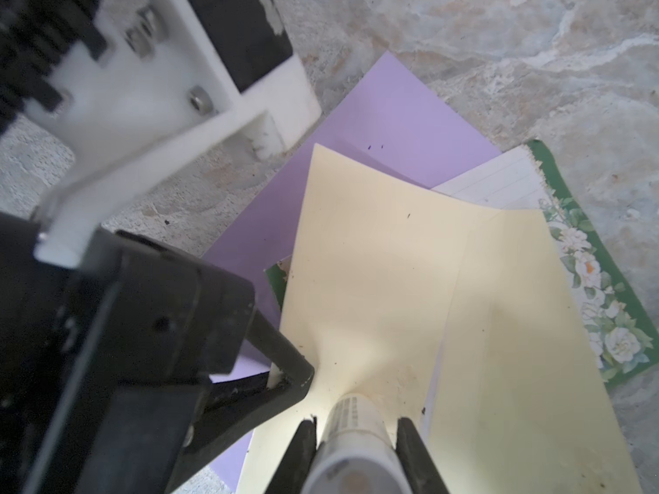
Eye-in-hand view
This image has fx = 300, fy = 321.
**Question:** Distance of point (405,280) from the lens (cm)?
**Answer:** ~14.9 centimeters

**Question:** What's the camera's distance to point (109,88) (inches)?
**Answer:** ~3.2 inches

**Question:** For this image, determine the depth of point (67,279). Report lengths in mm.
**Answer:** ~64 millimeters

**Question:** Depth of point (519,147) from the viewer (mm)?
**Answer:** ~167 millimeters

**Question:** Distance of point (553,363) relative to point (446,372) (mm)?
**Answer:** ~51 millimeters

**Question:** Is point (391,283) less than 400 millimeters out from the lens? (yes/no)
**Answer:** yes

